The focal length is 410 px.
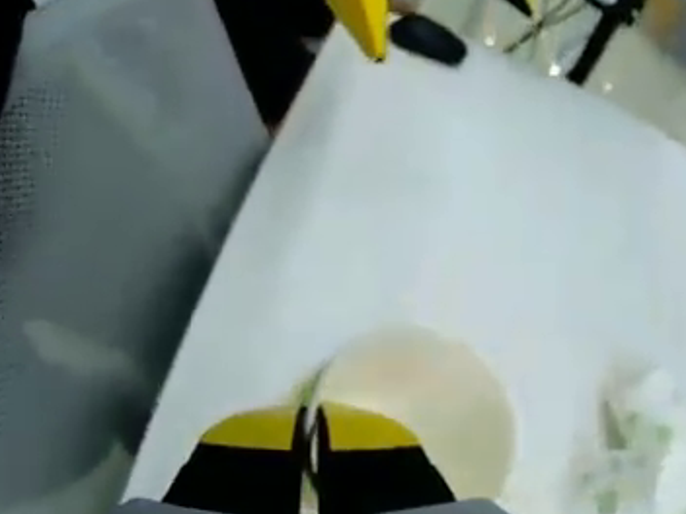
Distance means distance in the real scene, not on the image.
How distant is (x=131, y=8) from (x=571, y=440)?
39.4 centimetres

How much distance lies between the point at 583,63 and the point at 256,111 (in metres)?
0.60

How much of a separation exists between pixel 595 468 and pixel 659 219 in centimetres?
33.1

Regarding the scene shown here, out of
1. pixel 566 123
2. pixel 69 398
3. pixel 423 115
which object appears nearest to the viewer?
pixel 69 398

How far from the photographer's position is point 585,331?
288mm

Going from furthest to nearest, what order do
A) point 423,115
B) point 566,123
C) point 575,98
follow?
point 575,98 > point 566,123 > point 423,115

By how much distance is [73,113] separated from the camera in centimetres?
16.7

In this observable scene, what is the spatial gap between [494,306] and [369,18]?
0.21 metres

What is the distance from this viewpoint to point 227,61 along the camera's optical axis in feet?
0.85

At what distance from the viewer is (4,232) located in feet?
0.47

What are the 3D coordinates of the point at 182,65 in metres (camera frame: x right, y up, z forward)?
(-0.099, 0.119, 0.225)

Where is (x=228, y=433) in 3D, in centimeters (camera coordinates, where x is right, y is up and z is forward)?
(-2.7, -4.5, 9.4)

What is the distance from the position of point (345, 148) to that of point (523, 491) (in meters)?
0.29

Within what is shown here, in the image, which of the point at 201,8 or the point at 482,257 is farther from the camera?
the point at 482,257

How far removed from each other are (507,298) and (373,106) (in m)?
0.21

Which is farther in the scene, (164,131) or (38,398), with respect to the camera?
(164,131)

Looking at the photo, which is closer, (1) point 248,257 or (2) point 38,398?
(2) point 38,398

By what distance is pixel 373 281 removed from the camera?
0.28 m

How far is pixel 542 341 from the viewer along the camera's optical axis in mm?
277

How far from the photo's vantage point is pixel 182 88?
231 millimetres

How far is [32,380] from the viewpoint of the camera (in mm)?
165

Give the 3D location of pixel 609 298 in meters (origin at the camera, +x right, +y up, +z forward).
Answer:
(0.235, -0.041, 0.310)

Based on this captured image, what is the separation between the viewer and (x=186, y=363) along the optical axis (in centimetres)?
22.1
